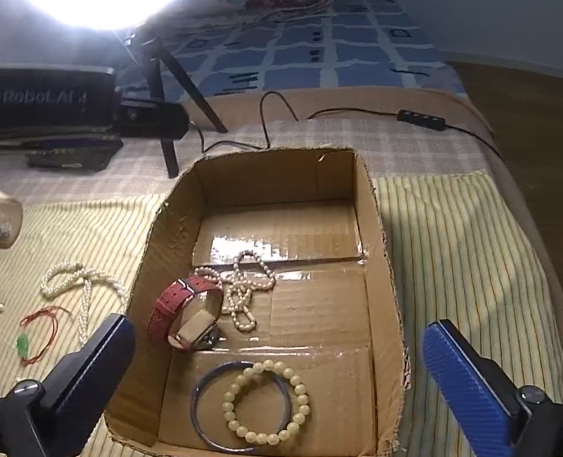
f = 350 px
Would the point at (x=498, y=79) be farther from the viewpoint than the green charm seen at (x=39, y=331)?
yes
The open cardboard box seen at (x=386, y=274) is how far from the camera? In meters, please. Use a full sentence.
The open cardboard box seen at (x=386, y=274) is at a depth of 0.222 meters.
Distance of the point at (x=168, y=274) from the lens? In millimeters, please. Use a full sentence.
From the viewpoint of this photo, the point at (x=168, y=274) is 281 millimeters away.
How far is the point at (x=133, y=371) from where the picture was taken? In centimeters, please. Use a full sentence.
The distance from the camera to the point at (x=133, y=371) is 20.8 centimeters.
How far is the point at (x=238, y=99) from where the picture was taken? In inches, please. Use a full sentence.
The depth of the point at (x=238, y=99) is 22.0 inches.
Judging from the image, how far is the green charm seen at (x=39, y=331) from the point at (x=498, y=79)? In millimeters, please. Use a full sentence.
A string stretched from the green charm seen at (x=39, y=331) to the point at (x=498, y=79) would measure 1794 millimeters.
